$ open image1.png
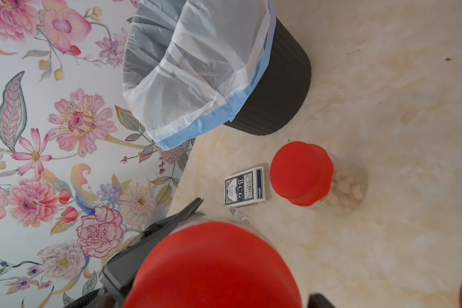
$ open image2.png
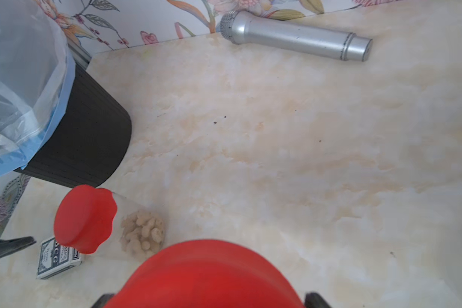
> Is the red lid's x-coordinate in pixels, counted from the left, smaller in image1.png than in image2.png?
No
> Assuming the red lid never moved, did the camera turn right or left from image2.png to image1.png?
Left
